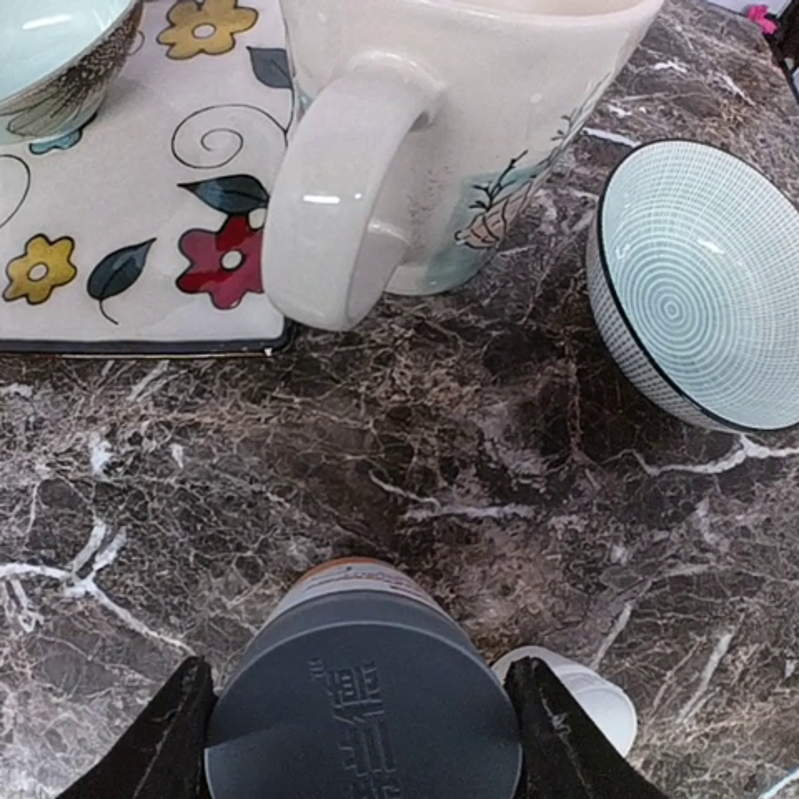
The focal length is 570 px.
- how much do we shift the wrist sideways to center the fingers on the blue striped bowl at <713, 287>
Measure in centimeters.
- The arm's lateral step to align the jaws with the blue striped bowl at <713, 287> is 14.3 cm right.
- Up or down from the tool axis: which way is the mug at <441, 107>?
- To aim directly at the mug at <441, 107>, the end effector must shift, in its own frame, up.
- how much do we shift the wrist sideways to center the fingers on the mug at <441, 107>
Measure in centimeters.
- The arm's lateral step to align the jaws with the mug at <441, 107> is 1.5 cm right.
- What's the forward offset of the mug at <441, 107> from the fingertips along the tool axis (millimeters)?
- Moving straight along its axis, the tool tip reaches the level of the mug at <441, 107> after 57 mm.
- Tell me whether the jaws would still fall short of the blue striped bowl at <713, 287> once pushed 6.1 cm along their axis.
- yes
